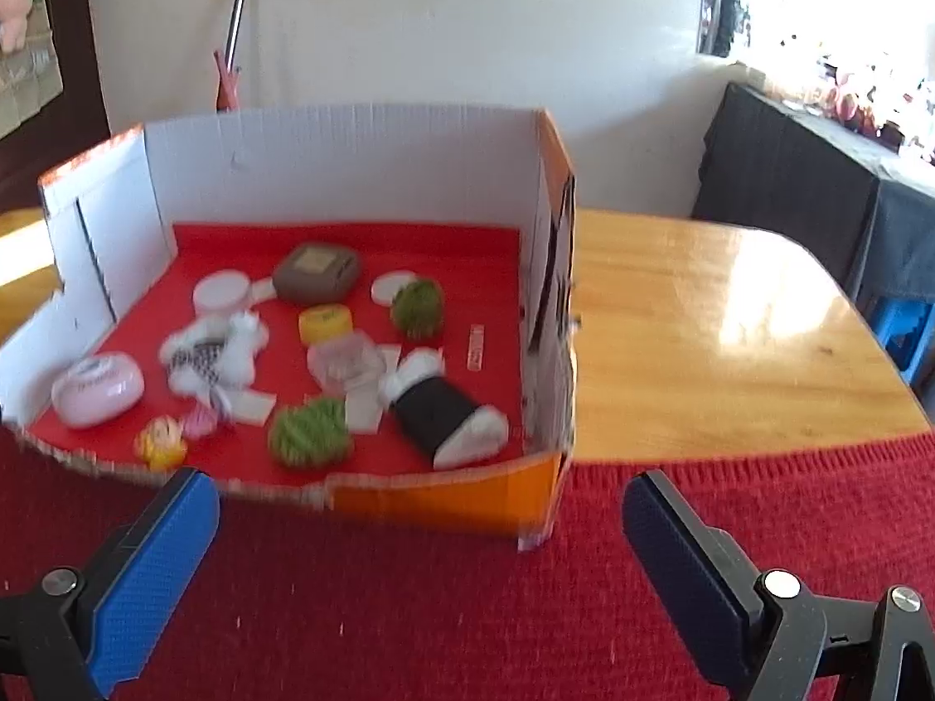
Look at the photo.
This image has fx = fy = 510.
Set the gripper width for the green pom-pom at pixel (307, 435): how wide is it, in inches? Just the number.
1.3
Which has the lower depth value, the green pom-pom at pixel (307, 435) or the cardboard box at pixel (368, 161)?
green pom-pom
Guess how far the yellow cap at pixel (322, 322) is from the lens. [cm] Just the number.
26.8
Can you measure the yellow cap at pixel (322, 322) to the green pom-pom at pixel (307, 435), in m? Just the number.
0.090
